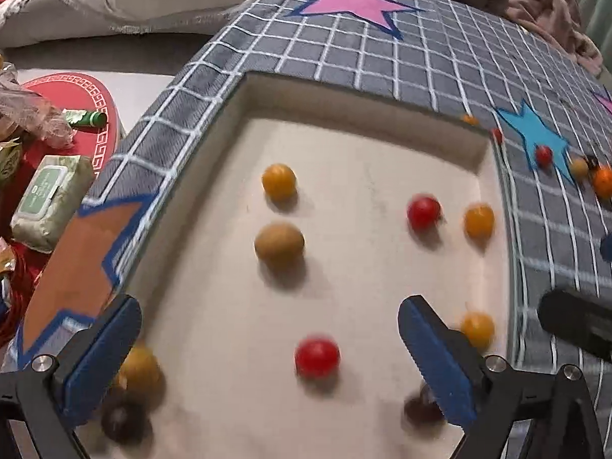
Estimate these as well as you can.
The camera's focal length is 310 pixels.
Planning a pinch grasp on the yellow-orange tomato seen at column 279, row 179: how wide is it? Just about 2.1 centimeters.
Estimate, in the real 3D scene, the distance from the red tomato seen at column 424, row 209 to the yellow-orange tomato seen at column 279, row 179. That's roughly 9.3 centimeters.
